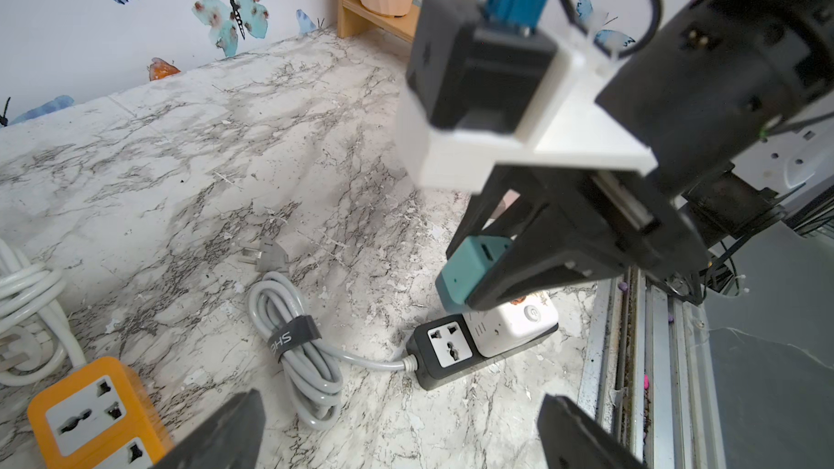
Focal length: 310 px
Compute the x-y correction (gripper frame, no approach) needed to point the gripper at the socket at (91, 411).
Shift 20.6 cm left and 10.3 cm down.
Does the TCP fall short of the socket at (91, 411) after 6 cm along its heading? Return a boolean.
True
